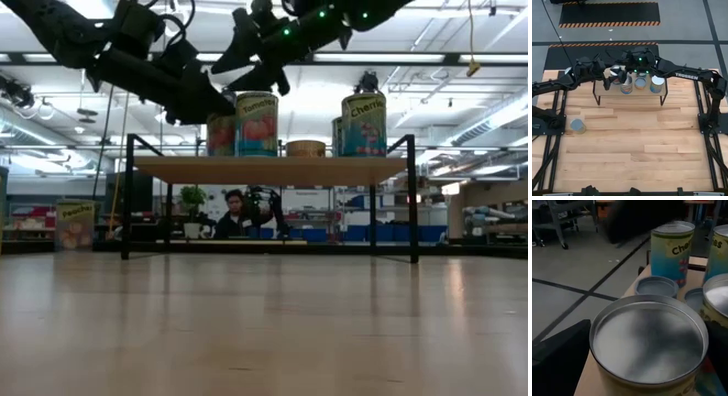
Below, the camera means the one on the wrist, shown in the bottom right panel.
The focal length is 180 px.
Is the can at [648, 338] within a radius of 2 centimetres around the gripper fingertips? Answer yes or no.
Yes.

